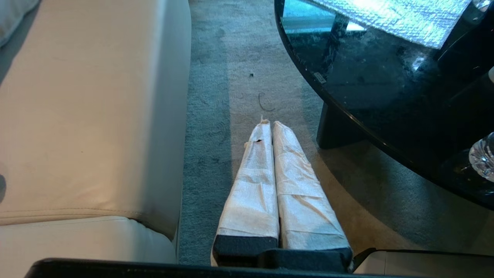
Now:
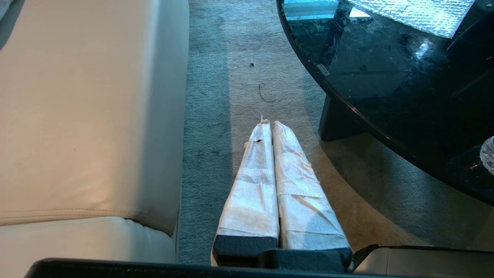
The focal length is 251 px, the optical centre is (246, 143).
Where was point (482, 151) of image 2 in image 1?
[471, 154]
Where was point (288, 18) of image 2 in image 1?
[286, 31]
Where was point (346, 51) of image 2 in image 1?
[341, 60]
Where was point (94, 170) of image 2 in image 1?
[100, 171]
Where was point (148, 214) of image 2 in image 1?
[150, 215]
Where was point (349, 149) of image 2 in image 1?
[347, 156]
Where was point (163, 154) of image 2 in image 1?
[165, 158]
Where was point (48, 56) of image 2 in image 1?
[58, 64]
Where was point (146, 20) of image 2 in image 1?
[151, 31]
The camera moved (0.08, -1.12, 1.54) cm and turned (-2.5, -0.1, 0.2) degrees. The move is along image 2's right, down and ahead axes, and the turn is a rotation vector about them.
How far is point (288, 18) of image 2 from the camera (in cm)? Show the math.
Same point in image 1: (286, 31)
Lens distortion: small
With the camera's turn undone = (286, 31) rotated by (2.5, 0.1, -0.2) degrees = (287, 17)
Parallax in x = 287 - 288 = -1 px, too small to triangulate
Depth by eye ≈ 46.4 cm
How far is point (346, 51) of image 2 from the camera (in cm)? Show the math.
Same point in image 1: (341, 60)
Lens distortion: small
With the camera's turn undone = (341, 60) rotated by (2.5, 0.1, -0.2) degrees = (343, 47)
Parallax in y = 47 - 51 = -4 px, too small to triangulate
Depth by eye ≈ 41.9 cm
